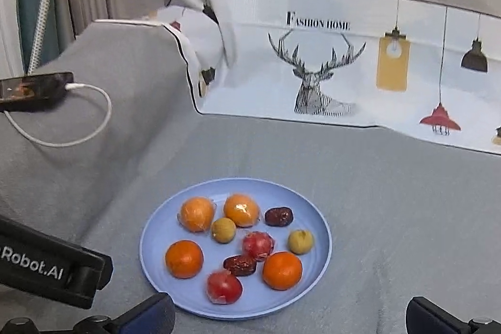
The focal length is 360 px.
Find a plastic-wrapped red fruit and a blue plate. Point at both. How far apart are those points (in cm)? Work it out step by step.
Plastic-wrapped red fruit: at (223, 286), depth ≈ 31.3 cm
Blue plate: at (162, 230), depth ≈ 38.4 cm
Difference across the image ≈ 9.5 cm
Depth difference = 38.4 - 31.3 = 7.1 cm
Distance = sqrt(difference across the image^2 + depth difference^2) = sqrt(9.5^2 + 7.1^2) = 11.9 cm
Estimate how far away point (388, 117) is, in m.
0.623
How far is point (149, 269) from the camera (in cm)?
33.1
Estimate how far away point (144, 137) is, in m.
0.475
